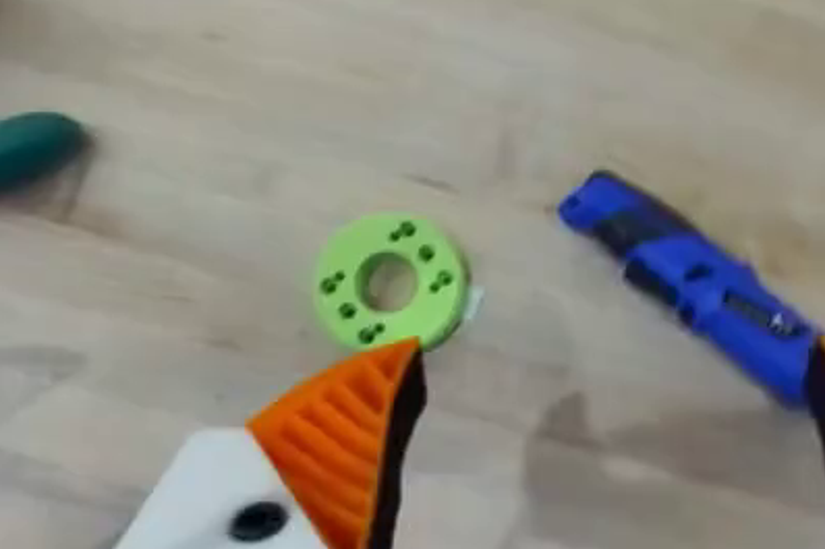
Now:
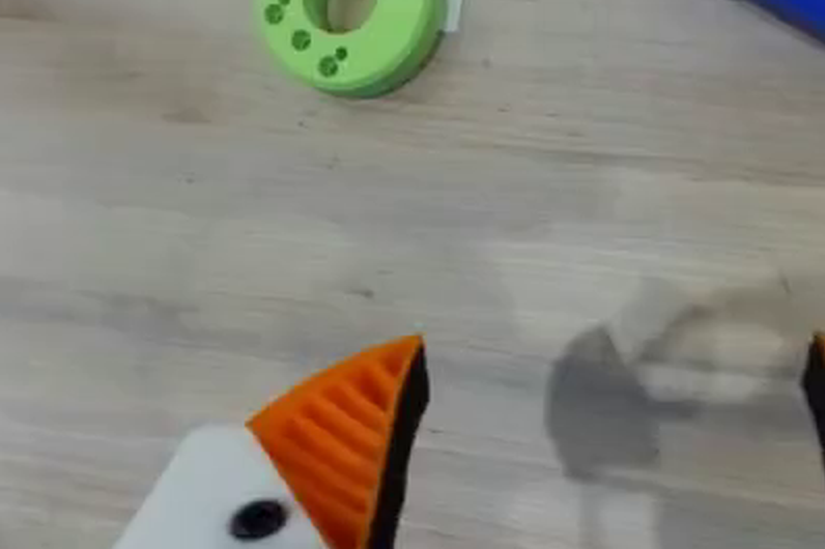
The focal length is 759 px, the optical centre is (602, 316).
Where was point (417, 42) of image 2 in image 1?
[442, 330]
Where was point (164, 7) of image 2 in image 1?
[227, 251]
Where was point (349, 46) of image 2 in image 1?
[386, 323]
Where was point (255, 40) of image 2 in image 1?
[306, 298]
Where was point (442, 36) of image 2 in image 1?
[460, 324]
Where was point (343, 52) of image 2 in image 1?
[380, 327]
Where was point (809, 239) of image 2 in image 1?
[723, 533]
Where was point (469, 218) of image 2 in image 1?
[456, 472]
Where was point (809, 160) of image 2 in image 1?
[730, 471]
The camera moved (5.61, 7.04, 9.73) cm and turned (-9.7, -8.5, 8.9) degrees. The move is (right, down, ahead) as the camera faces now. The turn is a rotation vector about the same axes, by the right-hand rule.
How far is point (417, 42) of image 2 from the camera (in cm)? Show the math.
In image 1: (442, 330)
Lens distortion: small
With the camera's turn undone = (442, 330) rotated by (9.7, 8.5, -8.9) degrees = (550, 218)
Parallax in y = 218 − 42 = 176 px
Pixels from centre = 218 − 316 = -98 px
Depth = (focal length × move down − pixels from centre × move ahead) ÷ parallax = (759 × 7.04 − (-98) × 9.73) ÷ 176 = (5343.36 − (-953.54)) ÷ 176 = 6296.9 ÷ 176 = 35.8 cm
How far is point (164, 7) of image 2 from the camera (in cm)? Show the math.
In image 1: (227, 251)
Lens distortion: small
With the camera's turn undone = (227, 251) rotated by (9.7, 8.5, -8.9) degrees = (337, 176)
Parallax in x = 337 − 164 = 173 px
Pixels from centre = 337 − 602 = -265 px
Depth = (focal length × move right − pixels from centre × move ahead) ÷ parallax = (759 × 5.61 − (-265) × 9.73) ÷ 173 = (4257.99 − (-2578.45)) ÷ 173 = 6836.44 ÷ 173 = 39.5 cm
